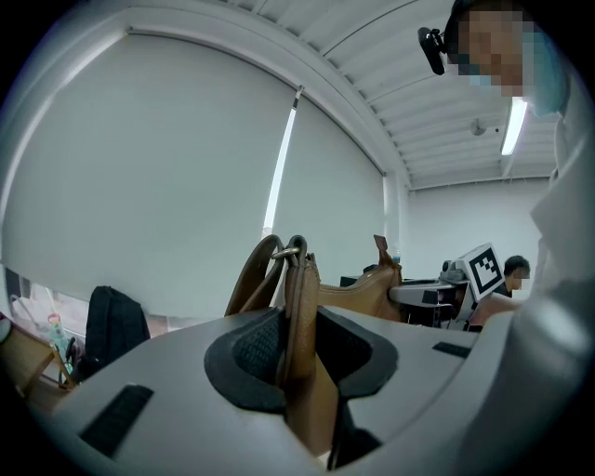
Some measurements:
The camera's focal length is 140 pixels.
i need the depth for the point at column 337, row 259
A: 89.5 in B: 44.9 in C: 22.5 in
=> B: 44.9 in
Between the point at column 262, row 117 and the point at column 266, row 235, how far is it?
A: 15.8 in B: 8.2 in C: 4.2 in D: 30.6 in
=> D: 30.6 in
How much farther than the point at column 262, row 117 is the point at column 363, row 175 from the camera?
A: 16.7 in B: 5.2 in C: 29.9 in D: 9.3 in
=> C: 29.9 in
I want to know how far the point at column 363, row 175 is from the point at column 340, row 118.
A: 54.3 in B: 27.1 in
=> B: 27.1 in
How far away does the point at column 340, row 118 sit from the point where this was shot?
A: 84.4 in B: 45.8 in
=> B: 45.8 in
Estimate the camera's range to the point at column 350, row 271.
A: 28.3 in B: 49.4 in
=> B: 49.4 in
